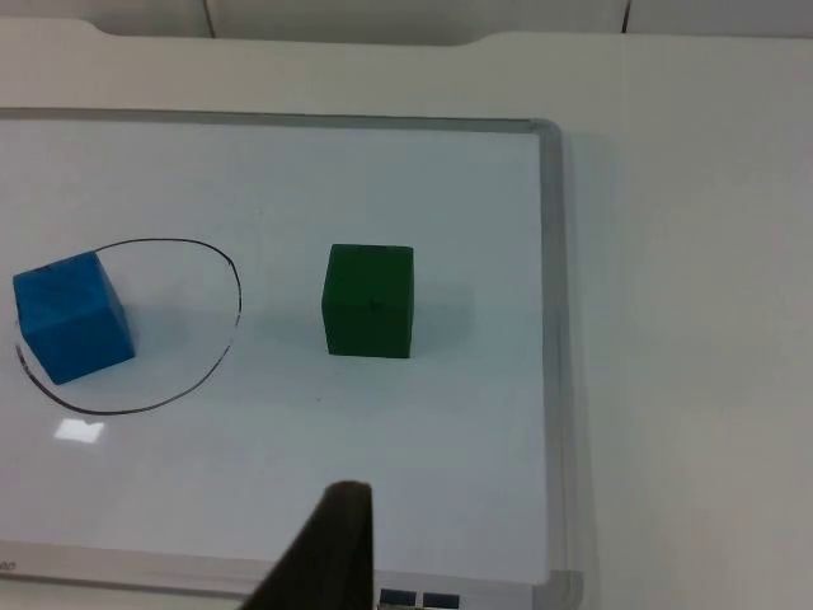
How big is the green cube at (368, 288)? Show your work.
Real span ≈ 6.6 cm
Edges: (365, 356), (370, 245)
Span in pixels = √((370 - 365)² + (356 - 245)²) = 111 px
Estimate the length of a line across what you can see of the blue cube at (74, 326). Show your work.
Real span ≈ 6.7 cm
Edges: (52, 263), (90, 372)
Span in pixels = √((90 - 52)² + (372 - 263)²) = 115 px
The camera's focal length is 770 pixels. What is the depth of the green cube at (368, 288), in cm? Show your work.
Depth = focal length × real span / span in pixels = 770 × 6.6 / 111 = 45.8 cm
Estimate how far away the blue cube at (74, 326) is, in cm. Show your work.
Depth = focal length × real span / span in pixels = 770 × 6.7 / 115 = 44.9 cm
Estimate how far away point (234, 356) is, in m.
0.471
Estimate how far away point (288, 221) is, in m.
0.546
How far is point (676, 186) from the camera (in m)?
0.556
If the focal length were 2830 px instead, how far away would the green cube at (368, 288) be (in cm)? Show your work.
Depth = focal length × real span / span in pixels = 2830 × 6.6 / 111 = 168.3 cm
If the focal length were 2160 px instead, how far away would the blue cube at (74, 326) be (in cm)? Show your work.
Depth = focal length × real span / span in pixels = 2160 × 6.7 / 115 = 125.8 cm
